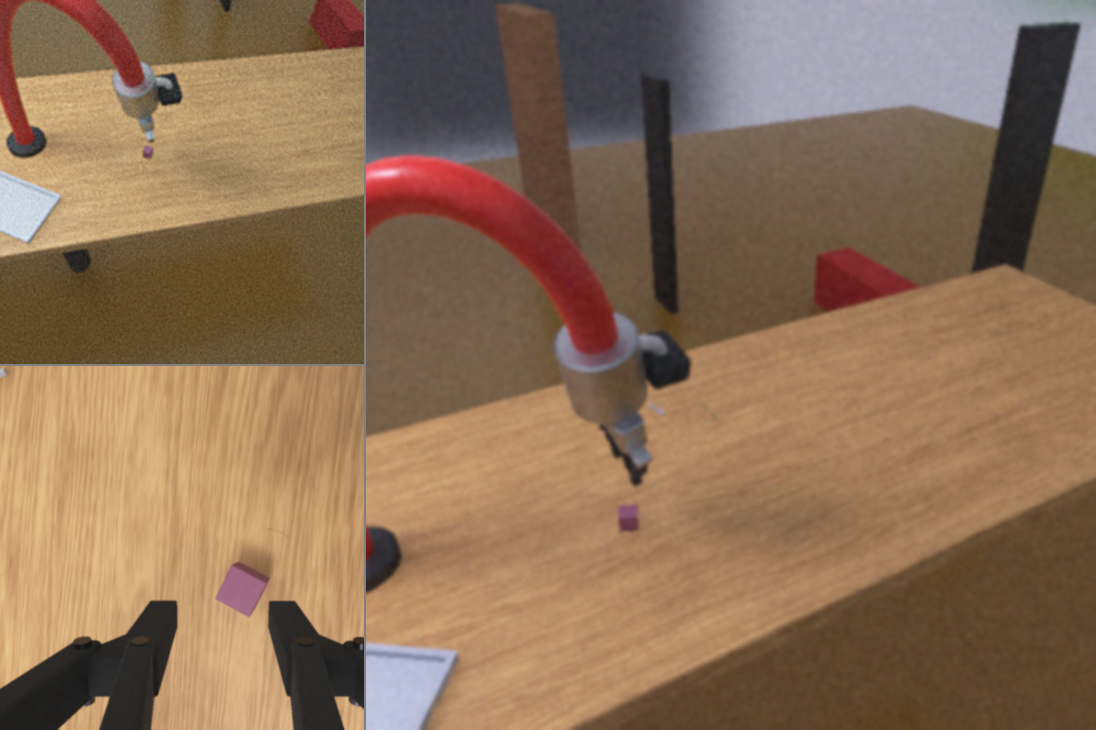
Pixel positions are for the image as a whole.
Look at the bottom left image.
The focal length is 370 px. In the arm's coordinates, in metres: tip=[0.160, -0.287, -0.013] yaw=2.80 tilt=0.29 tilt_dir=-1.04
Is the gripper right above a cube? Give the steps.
Cube: at (242, 589)
Where the gripper would land: (250, 587)
Error right in the picture ≈ -0.005 m
Error up in the picture ≈ -0.002 m
Picture right, in the arm's axes = (cos(yaw), sin(yaw)) = (cos(2.80), sin(2.80)) = (-0.942, 0.335)
Picture up, in the arm's axes = (-sin(yaw), cos(yaw)) = (-0.335, -0.942)
Move = error right × picture right + error up × picture up = -0.005 × (-0.942, 0.335) + (-0.002) × (-0.335, -0.942) = (0.005, 0.000) m
Goal = tip + move = (0.160, -0.287) + (0.005, 0.000) = (0.165, -0.287) m
Distance to move = √(0.005² + 0.000²) = 0.005 m
Lined up (within 0.02 m)? 0.005 < 0.02, so yes
